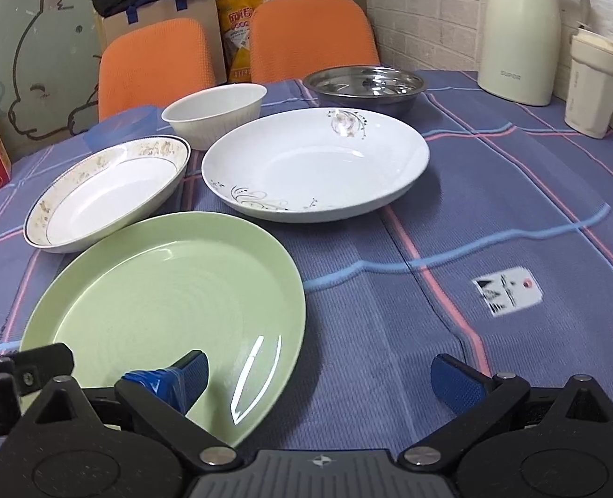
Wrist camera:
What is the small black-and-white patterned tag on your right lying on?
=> The blue tablecloth
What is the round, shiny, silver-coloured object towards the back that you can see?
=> It is a metal bowl.
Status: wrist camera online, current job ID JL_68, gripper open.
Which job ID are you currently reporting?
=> My current job ID is JL_68.
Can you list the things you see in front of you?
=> I see a pale green plate, white dishes with a floral pattern, a small white bowl, a metal bowl, white containers, a blue cloth with pink and light blue lines, and orange chairs behind it.
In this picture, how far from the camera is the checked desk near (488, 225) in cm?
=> approximately 21.8 centimetres
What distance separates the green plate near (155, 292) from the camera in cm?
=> approximately 20.0 centimetres
